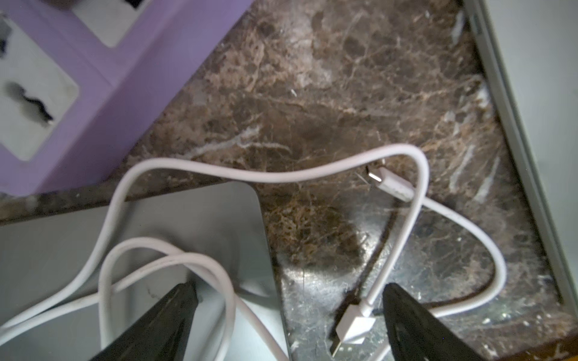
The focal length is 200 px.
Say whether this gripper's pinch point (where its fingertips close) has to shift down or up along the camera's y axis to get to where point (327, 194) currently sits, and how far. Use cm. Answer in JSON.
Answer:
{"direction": "up", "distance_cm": 4.3}

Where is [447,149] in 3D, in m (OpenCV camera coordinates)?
(0.082, -0.015, 0.103)

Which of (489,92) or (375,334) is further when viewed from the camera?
(375,334)

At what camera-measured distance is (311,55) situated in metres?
0.10

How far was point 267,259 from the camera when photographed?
97 mm

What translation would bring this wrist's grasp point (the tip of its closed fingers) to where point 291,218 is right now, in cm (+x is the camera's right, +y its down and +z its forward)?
(0.3, -3.1, 1.2)

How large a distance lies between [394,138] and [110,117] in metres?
0.12

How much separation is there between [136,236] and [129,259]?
12mm

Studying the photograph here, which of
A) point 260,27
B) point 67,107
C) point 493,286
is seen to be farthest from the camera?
point 493,286

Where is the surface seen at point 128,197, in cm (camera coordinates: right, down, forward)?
(-8.2, 0.9, 10.5)

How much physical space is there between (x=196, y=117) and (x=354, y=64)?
80mm

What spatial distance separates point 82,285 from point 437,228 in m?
0.18

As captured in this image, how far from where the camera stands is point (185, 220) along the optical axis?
0.09m

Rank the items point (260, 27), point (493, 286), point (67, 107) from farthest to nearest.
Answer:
point (493, 286)
point (260, 27)
point (67, 107)

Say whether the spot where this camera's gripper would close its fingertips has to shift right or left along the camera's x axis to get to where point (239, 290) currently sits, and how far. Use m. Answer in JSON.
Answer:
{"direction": "left", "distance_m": 0.023}

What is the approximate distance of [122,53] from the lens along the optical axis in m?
0.07

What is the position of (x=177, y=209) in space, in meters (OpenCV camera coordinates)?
(-0.050, 0.013, 0.093)

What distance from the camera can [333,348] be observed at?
12.0 centimetres

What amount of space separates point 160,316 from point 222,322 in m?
0.04

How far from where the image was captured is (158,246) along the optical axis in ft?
0.30

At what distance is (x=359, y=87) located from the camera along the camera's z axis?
0.321ft

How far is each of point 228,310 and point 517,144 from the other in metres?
0.15

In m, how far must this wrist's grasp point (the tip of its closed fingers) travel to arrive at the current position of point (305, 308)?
0.03

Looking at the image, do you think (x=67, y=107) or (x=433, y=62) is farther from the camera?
(x=433, y=62)

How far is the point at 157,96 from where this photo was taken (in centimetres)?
8.7

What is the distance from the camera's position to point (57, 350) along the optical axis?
102 millimetres

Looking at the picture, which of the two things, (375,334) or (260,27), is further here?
(375,334)
